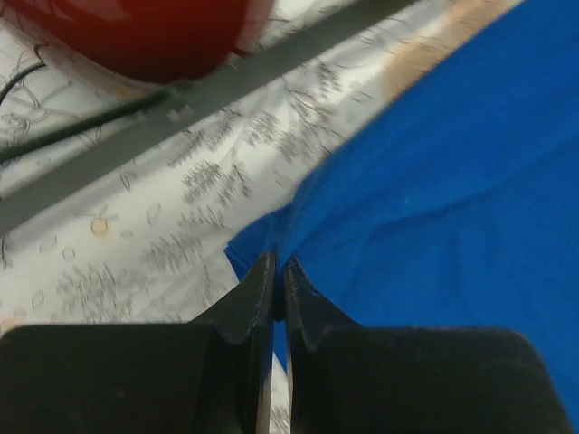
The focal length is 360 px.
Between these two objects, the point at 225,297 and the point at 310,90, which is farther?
the point at 310,90

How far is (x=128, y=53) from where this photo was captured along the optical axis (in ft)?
0.39

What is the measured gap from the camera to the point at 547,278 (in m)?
0.19

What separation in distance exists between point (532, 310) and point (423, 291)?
63 millimetres

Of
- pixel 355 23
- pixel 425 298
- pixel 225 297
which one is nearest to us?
pixel 225 297

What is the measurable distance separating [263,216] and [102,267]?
0.292 feet

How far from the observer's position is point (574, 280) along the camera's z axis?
0.19 meters

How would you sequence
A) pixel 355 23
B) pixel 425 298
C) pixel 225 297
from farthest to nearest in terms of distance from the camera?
pixel 425 298
pixel 355 23
pixel 225 297

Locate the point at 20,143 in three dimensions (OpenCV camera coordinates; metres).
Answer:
(-0.129, -0.038, 0.173)

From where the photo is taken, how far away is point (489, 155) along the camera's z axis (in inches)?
6.99

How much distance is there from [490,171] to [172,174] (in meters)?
0.16

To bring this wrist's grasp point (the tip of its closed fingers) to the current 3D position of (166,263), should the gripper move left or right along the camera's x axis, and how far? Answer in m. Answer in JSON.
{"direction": "left", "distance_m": 0.060}

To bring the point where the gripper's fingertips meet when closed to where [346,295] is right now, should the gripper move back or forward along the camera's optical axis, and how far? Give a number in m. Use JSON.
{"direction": "forward", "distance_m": 0.029}

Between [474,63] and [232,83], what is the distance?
0.388ft

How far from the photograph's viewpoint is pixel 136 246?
0.605ft

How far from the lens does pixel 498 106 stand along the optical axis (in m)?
0.17

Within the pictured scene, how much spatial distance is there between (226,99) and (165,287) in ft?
0.34

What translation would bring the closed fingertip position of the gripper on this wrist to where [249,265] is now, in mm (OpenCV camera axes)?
(-16, 6, 36)

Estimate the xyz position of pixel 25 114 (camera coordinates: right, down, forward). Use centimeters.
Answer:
(-12.5, -5.2, 17.1)

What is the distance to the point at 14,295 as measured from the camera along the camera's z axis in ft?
0.61

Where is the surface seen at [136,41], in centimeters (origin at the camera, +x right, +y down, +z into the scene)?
(-4.7, -5.8, 11.3)

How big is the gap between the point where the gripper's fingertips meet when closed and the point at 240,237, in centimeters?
4.1

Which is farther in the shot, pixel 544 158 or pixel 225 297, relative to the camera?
pixel 544 158

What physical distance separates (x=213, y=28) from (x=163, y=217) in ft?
0.32

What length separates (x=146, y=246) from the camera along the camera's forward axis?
0.18 m

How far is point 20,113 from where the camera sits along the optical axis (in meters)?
0.17
